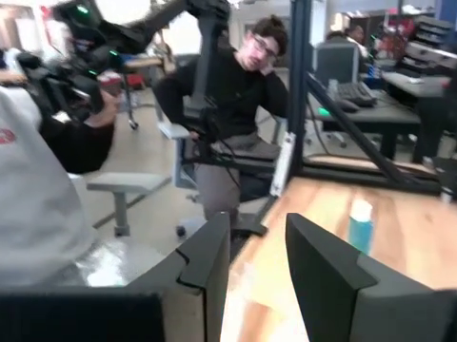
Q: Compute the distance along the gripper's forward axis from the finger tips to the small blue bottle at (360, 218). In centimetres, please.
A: Still 28.0 centimetres.
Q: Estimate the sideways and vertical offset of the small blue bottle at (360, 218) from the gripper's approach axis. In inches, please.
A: The gripper should go 6.7 inches to the right and 6.0 inches down.
